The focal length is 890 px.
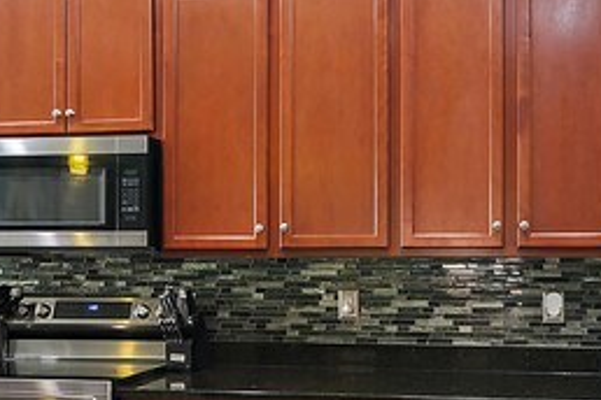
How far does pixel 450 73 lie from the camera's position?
122 inches

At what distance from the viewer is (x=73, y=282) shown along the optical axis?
12.4 ft

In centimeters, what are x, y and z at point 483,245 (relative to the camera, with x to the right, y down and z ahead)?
(64, 16, 303)

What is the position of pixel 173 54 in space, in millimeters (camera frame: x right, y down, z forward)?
(-455, -530, 3410)

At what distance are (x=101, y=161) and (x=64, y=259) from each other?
2.10 ft

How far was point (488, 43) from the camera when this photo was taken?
308 cm

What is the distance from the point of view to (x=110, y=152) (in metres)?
3.36

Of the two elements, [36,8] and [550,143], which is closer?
[550,143]

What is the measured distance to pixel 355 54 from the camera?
3223 millimetres

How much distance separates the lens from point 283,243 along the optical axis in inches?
128

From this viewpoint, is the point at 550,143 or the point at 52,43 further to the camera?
the point at 52,43

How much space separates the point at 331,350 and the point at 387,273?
374 mm

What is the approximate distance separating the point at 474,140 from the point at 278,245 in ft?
2.63

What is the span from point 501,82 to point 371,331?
3.56 feet

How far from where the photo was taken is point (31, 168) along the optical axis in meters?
3.44

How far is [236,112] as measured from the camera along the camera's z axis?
333 cm

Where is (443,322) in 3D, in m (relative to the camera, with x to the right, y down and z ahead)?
(0.55, 0.47, 3.36)

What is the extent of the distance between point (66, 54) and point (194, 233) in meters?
0.83

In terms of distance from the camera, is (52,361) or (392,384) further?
(52,361)

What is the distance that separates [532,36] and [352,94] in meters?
0.66

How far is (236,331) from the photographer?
3.59m
